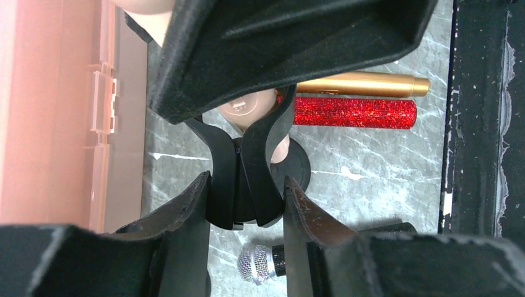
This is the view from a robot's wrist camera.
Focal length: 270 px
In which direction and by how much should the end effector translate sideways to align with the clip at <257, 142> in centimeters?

Roughly 0.4cm to the right.

